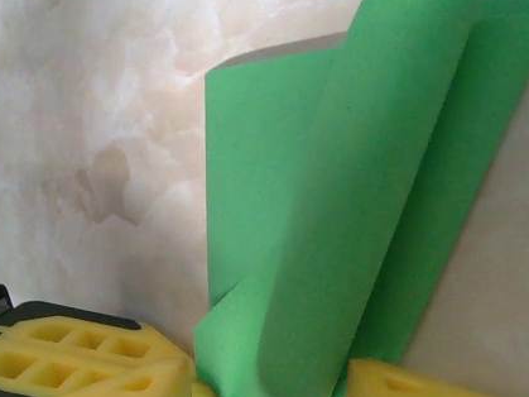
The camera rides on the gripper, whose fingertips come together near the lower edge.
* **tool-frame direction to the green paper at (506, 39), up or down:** Up.
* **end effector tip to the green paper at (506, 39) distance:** 72 mm.
